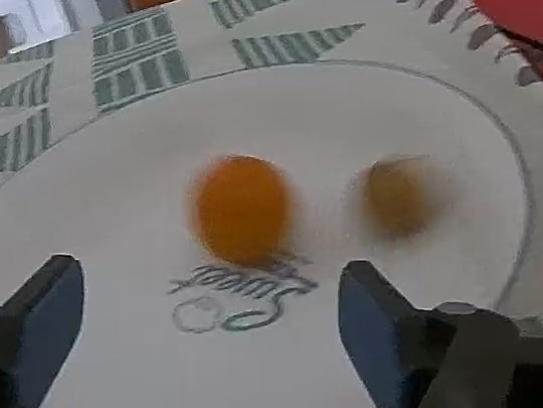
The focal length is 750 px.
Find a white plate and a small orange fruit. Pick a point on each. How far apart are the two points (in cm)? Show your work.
White plate: at (198, 371), depth ≈ 22.6 cm
Small orange fruit: at (243, 198), depth ≈ 25.0 cm
Difference in the image plane ≈ 5.4 cm
Depth difference = 25.0 - 22.6 = 2.4 cm
Straight-line distance = sqrt(difference in the image plane^2 + depth difference^2) = sqrt(5.4^2 + 2.4^2) = 5.9 cm
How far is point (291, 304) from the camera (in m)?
0.240
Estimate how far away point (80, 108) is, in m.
0.425
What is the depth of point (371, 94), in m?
0.288
